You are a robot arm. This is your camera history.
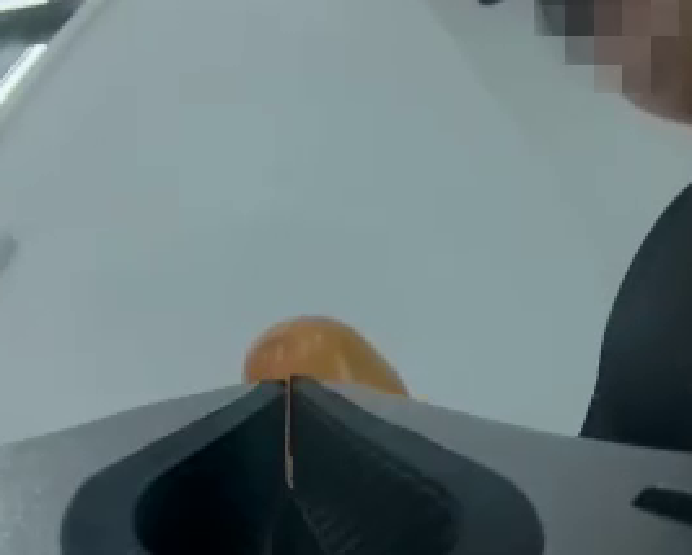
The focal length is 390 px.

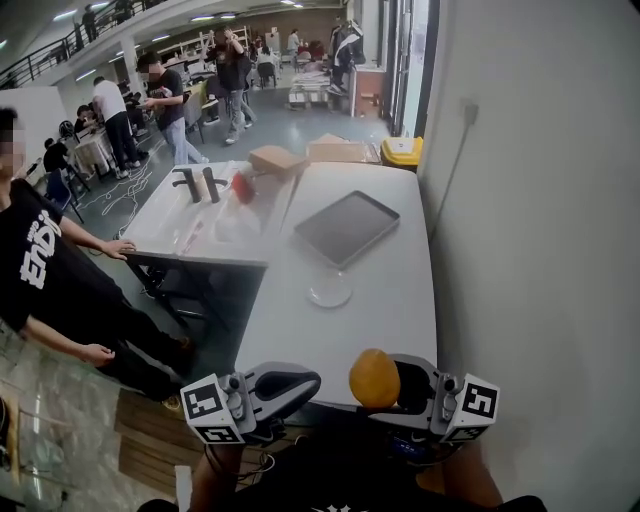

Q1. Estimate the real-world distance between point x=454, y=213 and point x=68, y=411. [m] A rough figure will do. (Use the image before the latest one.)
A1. approximately 0.79 m

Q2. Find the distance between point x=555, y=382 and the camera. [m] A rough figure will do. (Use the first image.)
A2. approximately 0.61 m

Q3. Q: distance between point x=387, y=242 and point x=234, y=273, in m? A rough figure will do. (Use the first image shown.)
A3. approximately 0.28 m

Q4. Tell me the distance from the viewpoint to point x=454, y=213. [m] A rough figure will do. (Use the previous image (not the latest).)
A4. approximately 0.72 m

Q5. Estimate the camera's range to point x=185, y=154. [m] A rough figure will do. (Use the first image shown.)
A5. approximately 0.79 m

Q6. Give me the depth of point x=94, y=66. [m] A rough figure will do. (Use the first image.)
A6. approximately 0.93 m

